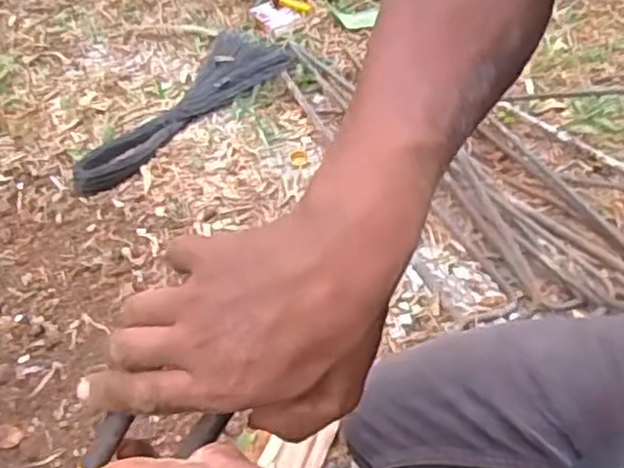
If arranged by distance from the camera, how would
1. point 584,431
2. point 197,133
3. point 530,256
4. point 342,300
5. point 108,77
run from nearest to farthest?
point 342,300, point 584,431, point 530,256, point 197,133, point 108,77

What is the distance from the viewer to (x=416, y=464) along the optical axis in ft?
2.063

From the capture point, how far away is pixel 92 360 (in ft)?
2.597

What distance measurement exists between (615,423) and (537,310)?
0.358 meters

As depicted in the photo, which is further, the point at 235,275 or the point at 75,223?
the point at 75,223

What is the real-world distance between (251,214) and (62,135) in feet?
1.179

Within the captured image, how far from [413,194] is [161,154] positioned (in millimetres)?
786

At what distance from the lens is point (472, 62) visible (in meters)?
0.329

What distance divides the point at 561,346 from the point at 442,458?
13.5 cm

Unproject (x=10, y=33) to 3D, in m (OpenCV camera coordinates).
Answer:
(-0.575, -0.382, 1.292)

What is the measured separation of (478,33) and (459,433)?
0.371m

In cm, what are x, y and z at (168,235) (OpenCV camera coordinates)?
(-19.1, 0.1, 92.3)

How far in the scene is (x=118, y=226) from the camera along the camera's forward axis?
3.087ft

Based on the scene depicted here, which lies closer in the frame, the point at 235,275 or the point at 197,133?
the point at 235,275

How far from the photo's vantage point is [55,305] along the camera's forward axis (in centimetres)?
83.6

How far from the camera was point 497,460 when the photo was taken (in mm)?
569

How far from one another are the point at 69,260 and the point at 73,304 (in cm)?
7.6

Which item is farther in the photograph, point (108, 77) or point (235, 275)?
point (108, 77)

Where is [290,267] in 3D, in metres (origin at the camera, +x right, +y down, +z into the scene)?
(-0.010, 0.014, 0.305)

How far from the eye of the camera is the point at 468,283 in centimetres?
89.8

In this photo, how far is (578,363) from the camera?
0.566 m

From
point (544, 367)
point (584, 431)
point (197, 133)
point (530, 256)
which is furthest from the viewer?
point (197, 133)

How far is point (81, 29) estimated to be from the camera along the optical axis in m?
1.304
